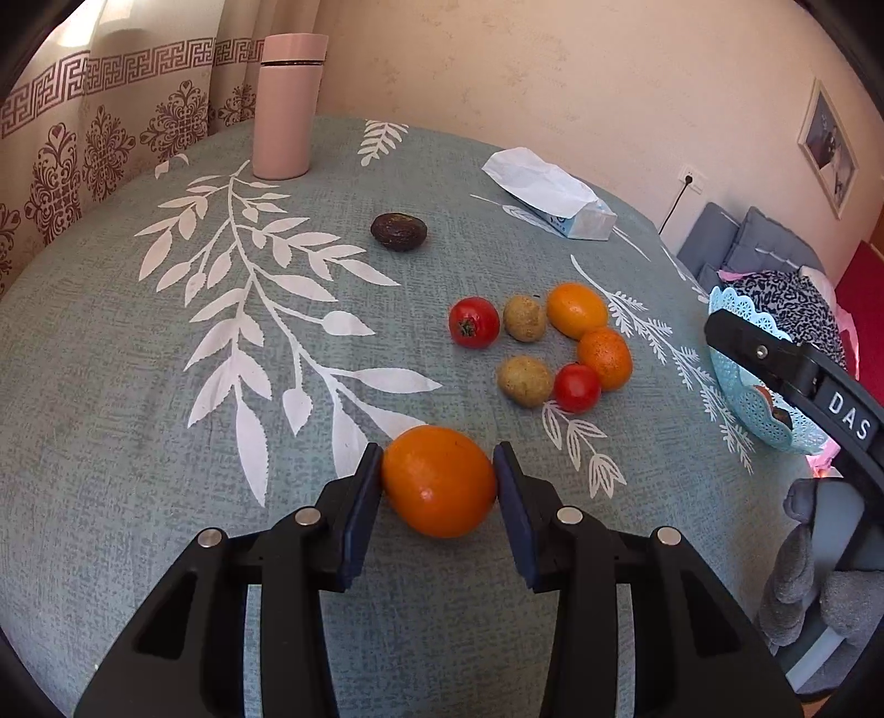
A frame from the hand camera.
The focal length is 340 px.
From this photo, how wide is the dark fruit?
It's about 40 millimeters across.
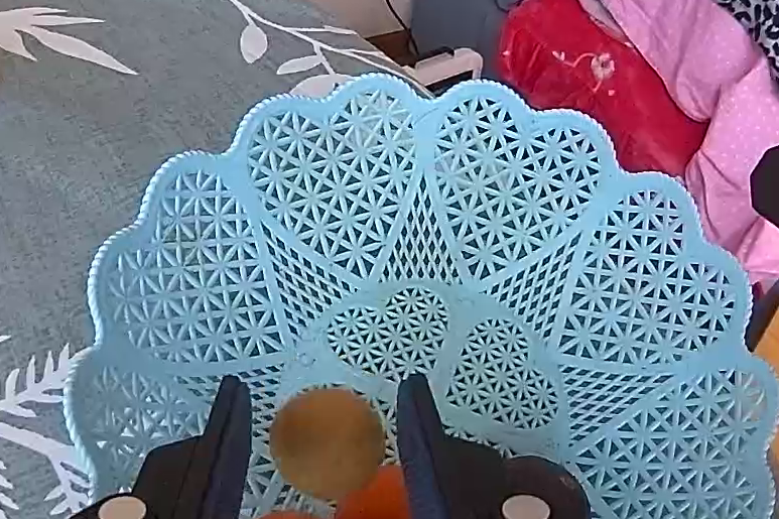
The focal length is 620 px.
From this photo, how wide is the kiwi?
It's about 33 millimeters across.
